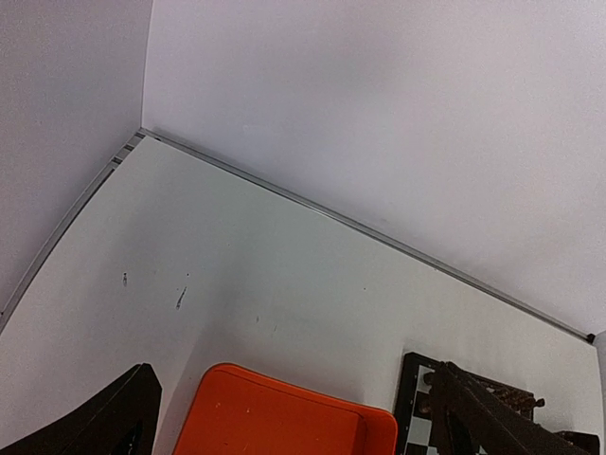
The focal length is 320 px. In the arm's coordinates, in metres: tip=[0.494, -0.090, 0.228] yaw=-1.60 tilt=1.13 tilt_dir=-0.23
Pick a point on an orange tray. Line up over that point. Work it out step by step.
Orange tray: pixel (247, 412)
Going straight down, the gripper lands at: (202, 412)
Error right in the image ~ 0.043 m
Error up in the image ~ 0.004 m
Image right, in the arm's axes = (cos(yaw), sin(yaw)) = (cos(-1.60), sin(-1.60)) = (-0.029, -1.000)
Image up, in the arm's axes = (-sin(yaw), cos(yaw)) = (1.000, -0.029)
Move = error right * image right + error up * image up = 0.043 * (-0.029, -1.000) + 0.004 * (1.000, -0.029) = (0.003, -0.043) m
New position = tip + move = (0.494, -0.090) + (0.003, -0.043) = (0.497, -0.133) m
Length of the move = sqrt(0.003**2 + (-0.043)**2) = 0.043 m
Lined up already (within 0.02 m)? 0.043 >= 0.02, so no
